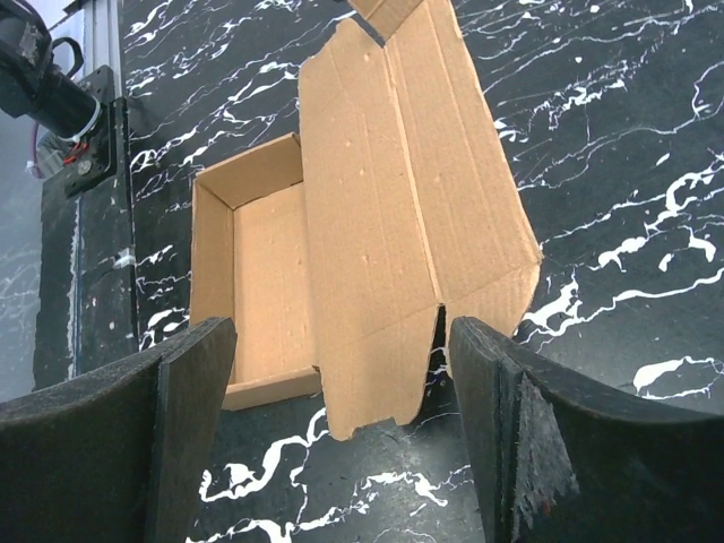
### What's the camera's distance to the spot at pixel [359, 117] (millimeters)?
Around 268 mm.

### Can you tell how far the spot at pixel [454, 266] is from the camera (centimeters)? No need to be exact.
Estimated at 19 cm.

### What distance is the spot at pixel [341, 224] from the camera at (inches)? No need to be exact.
Close to 10 in.

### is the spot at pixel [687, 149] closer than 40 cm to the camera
yes

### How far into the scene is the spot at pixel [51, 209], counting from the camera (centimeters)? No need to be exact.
Depth: 51 cm.

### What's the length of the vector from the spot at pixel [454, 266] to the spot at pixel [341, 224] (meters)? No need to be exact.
Around 0.09 m, point to point.

